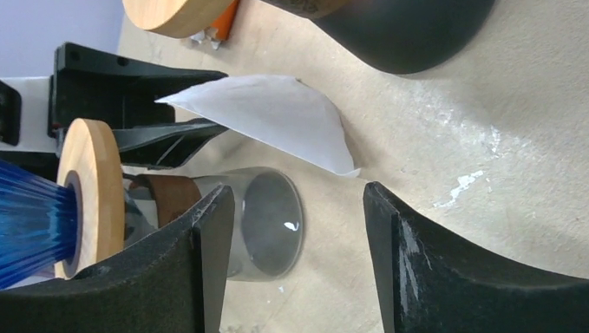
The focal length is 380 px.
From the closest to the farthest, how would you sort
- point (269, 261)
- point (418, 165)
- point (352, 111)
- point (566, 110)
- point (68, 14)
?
point (566, 110)
point (418, 165)
point (352, 111)
point (269, 261)
point (68, 14)

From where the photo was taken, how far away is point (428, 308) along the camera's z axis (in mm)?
91

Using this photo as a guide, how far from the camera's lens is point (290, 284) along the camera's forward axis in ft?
0.920

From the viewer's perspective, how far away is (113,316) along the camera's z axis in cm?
7.1

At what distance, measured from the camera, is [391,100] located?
0.732 feet

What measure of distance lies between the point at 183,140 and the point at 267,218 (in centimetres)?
9.4

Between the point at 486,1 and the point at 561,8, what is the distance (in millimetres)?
31

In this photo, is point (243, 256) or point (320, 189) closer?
point (320, 189)

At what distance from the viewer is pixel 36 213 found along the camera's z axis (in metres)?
0.182

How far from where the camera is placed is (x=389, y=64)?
20.6 centimetres

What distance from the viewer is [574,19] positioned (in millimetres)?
156

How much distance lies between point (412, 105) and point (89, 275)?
18.0 cm

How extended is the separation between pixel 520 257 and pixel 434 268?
3.95 inches

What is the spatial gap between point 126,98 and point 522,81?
0.286 meters

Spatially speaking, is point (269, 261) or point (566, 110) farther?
point (269, 261)

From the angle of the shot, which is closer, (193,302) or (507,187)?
(193,302)

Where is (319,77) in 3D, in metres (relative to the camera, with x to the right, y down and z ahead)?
(0.018, -0.064, 0.273)

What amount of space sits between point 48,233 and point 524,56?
241 mm

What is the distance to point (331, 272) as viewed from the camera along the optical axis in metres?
0.250

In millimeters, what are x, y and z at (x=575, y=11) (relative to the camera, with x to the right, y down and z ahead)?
(117, -64, 156)

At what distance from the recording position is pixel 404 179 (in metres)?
0.213

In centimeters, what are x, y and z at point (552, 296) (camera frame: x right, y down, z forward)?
(3.7, 1.9, 5.3)

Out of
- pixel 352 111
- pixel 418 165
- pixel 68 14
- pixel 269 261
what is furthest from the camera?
pixel 68 14
